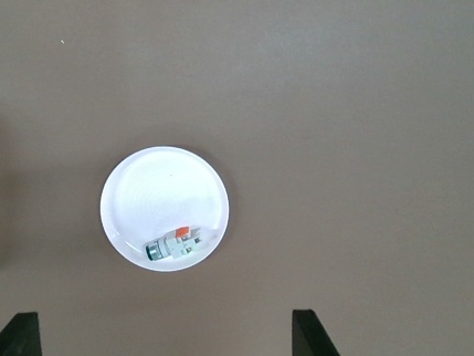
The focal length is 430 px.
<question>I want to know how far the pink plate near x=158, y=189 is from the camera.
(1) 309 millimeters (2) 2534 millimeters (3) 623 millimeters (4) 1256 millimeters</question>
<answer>(3)</answer>
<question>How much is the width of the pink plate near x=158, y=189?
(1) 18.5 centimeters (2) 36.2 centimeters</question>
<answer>(1)</answer>
